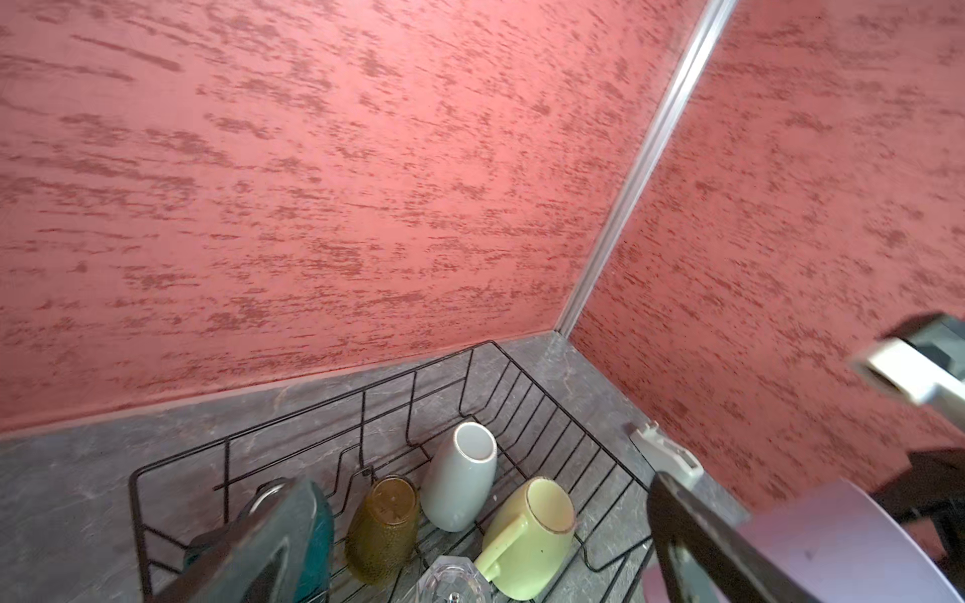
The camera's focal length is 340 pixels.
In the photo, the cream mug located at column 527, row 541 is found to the right of the gripper.
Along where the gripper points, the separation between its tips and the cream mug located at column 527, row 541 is 13.8 centimeters.
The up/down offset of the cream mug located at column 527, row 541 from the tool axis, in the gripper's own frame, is 26.8 centimeters down.
